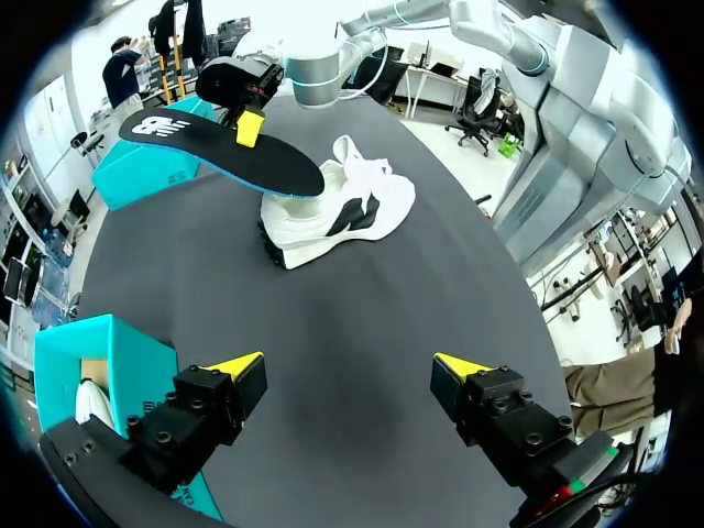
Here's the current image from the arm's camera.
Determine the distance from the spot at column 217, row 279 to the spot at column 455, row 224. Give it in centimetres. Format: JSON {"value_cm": 46.1}
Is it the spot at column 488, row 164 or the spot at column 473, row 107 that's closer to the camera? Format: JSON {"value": "spot at column 473, row 107"}
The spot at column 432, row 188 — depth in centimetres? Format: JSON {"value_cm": 50.2}
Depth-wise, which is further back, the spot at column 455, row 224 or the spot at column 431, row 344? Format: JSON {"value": "spot at column 455, row 224"}
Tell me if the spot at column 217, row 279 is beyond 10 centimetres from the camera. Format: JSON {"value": true}
